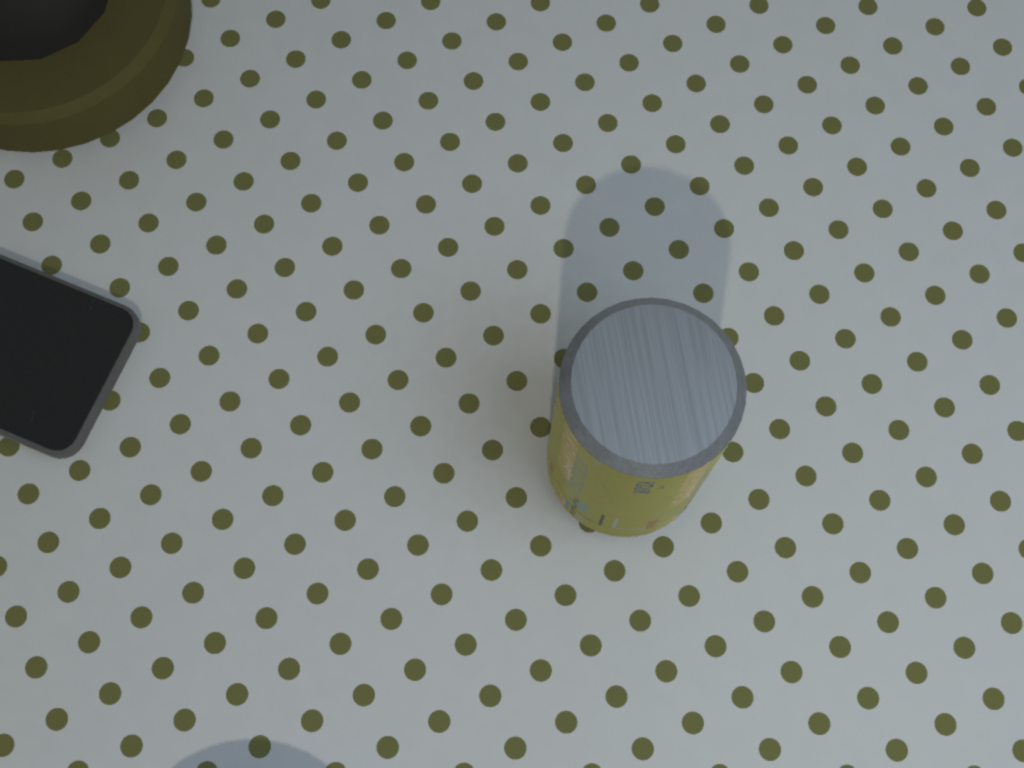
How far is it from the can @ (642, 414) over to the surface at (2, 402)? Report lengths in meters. 0.287 meters.
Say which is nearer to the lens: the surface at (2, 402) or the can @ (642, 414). The can @ (642, 414).
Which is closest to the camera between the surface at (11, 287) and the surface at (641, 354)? The surface at (641, 354).
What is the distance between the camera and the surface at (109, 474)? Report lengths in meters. 0.612 meters.
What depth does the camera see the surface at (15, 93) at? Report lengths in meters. 0.623 meters.
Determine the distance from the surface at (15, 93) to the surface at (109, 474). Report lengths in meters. 0.171 meters.
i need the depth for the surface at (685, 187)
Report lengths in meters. 0.653 meters.
